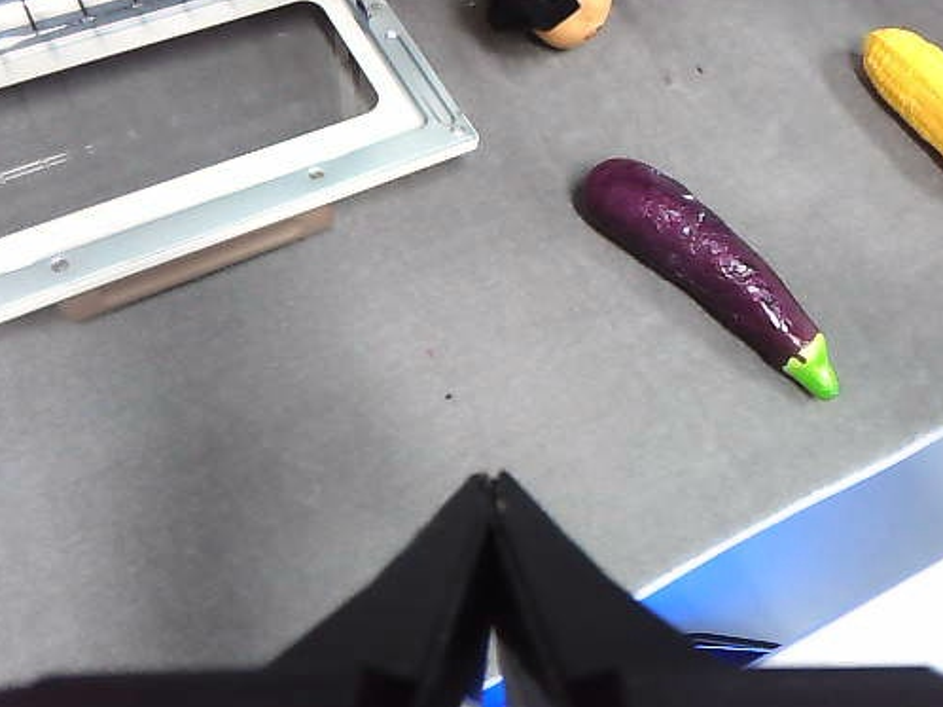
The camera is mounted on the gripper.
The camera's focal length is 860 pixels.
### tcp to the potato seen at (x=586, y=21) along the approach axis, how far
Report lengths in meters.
0.431 meters

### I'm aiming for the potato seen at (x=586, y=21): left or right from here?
Right

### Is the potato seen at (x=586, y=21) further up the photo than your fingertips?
Yes

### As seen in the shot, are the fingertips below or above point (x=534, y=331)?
Below

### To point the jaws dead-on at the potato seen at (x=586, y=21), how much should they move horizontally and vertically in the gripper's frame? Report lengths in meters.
Right 0.055 meters / up 0.062 meters

